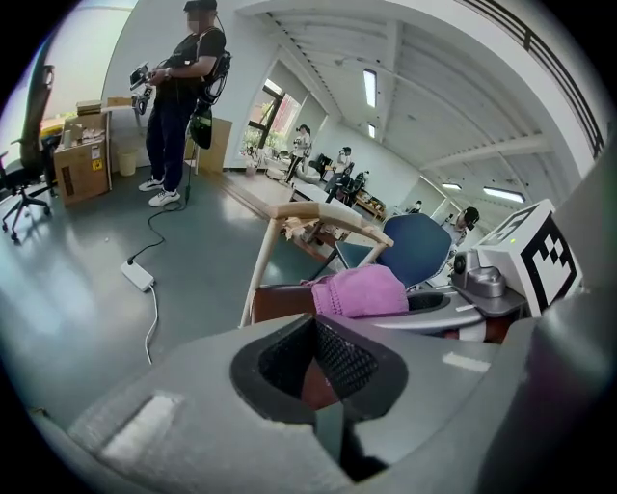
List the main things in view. A pink cloth, a wooden-framed chair, a black office chair, a cardboard box, a white power strip, a standing person and a black-and-white marker.
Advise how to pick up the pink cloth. Pinch a raised fold and lift gently.
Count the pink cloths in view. One pink cloth
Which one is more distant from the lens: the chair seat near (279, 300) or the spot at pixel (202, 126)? the spot at pixel (202, 126)
